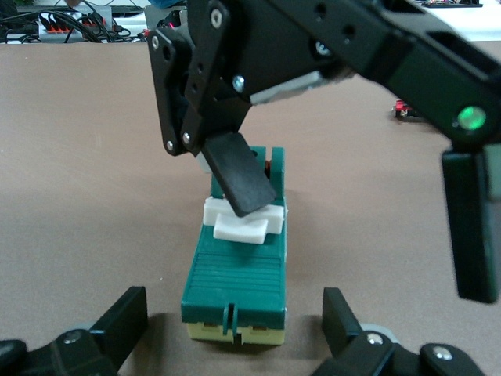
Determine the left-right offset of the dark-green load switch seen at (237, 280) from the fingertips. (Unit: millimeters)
4 millimeters right
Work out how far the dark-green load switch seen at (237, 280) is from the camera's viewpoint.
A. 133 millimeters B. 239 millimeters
A. 133 millimeters
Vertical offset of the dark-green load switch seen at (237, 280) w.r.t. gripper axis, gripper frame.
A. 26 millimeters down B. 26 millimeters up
B. 26 millimeters up
